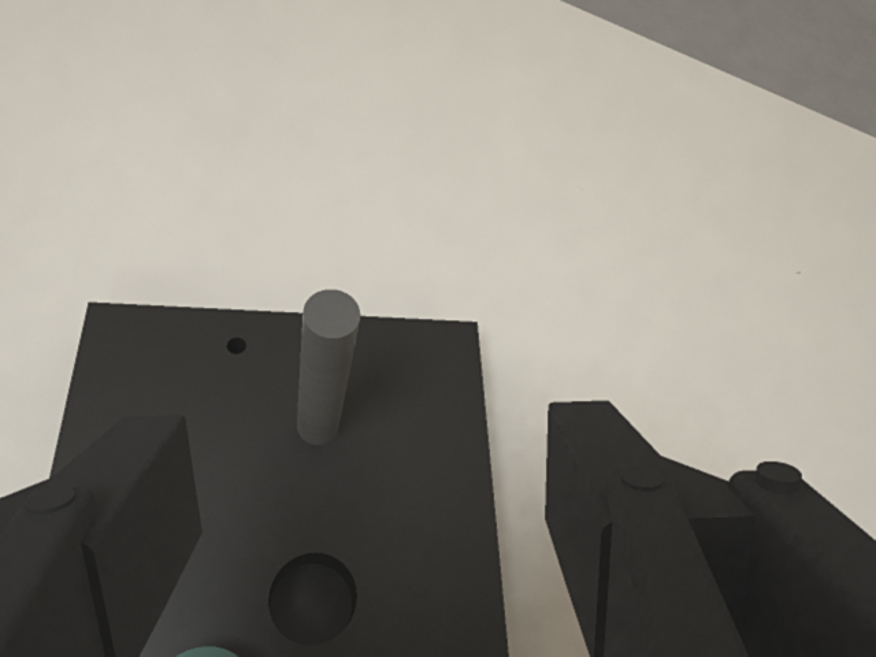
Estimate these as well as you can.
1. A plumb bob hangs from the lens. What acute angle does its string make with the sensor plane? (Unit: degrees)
~59 degrees.
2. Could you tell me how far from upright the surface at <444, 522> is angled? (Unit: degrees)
~90 degrees.
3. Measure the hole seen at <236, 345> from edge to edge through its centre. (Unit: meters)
~0.006 m.
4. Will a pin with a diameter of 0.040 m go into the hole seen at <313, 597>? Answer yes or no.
No.
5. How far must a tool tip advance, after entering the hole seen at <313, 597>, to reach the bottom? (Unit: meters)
~0.015 m.
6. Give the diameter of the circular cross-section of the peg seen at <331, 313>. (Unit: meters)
~0.012 m.
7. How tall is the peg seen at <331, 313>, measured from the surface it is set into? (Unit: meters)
~0.064 m.
